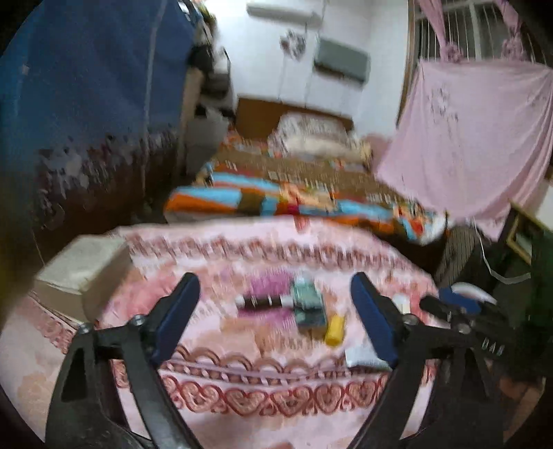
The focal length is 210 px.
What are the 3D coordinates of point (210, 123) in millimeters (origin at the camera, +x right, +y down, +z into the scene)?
(-610, -948, 1876)

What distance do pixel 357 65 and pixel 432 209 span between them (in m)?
2.017

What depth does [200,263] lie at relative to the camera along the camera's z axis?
237mm

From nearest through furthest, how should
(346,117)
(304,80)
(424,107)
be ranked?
(424,107)
(304,80)
(346,117)

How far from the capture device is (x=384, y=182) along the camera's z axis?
5.089ft

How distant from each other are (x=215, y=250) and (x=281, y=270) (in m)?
0.087

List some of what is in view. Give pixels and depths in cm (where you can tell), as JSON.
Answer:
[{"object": "yellow cap", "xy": [335, 330], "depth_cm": 16.6}, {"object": "pink patterned cloth", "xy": [242, 390], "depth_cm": 11.3}, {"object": "teal wrapper", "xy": [308, 306], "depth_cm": 18.2}, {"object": "dark tube", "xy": [263, 302], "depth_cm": 19.1}, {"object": "cardboard box", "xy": [83, 273]}]

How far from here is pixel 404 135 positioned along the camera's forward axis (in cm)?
143.8

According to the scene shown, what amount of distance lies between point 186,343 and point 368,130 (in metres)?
2.532

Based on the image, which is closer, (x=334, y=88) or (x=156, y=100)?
(x=156, y=100)

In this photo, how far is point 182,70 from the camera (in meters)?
1.214

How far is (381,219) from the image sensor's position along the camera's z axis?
72.0 centimetres

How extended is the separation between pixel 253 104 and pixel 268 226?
2.280 meters

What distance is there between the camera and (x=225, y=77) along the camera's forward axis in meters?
1.981

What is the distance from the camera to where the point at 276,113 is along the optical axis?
2208 millimetres

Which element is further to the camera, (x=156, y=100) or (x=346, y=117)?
(x=346, y=117)

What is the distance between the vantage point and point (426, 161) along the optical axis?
3.987 feet

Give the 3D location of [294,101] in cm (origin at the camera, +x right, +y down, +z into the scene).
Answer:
(26.4, -141.3, 224.6)
